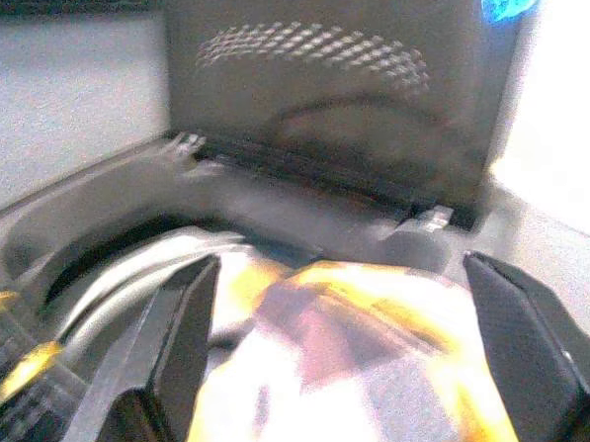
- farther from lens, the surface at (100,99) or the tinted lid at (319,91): The surface at (100,99)
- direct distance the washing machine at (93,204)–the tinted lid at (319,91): 333 millimetres
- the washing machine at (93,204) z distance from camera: 535 millimetres
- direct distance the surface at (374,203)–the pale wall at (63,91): 471 millimetres
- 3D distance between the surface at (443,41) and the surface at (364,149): 131 millimetres
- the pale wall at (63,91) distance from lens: 574 millimetres
